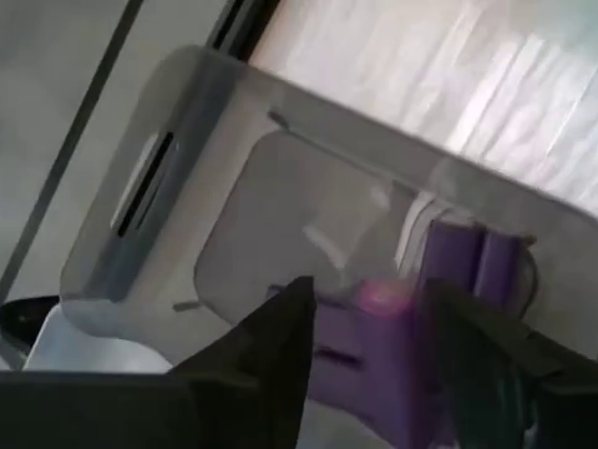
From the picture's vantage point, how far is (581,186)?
0.182 m

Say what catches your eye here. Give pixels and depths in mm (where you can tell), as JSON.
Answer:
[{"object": "purple block", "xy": [363, 362]}, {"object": "pale bin", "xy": [168, 137], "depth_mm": 224}]

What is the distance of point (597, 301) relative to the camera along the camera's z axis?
6.86 inches

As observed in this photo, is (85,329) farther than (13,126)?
No

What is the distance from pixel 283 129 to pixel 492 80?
12.0cm

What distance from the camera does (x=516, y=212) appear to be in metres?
0.192

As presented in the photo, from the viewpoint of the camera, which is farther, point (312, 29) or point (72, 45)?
point (72, 45)

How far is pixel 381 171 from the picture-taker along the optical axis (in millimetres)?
222

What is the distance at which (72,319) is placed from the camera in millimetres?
211

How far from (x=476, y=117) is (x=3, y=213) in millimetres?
1991

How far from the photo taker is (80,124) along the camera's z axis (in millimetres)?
1564

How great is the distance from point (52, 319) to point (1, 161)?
191.9cm

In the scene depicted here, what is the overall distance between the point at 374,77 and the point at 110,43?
1.620 m

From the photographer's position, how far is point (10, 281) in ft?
5.422

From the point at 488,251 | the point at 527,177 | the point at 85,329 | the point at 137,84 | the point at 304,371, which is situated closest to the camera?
the point at 304,371

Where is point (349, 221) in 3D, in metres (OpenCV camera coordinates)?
(0.029, -0.002, 0.227)

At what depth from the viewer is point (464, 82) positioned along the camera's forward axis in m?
0.209

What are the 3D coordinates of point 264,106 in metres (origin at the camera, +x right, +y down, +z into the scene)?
(-0.021, -0.074, 0.255)
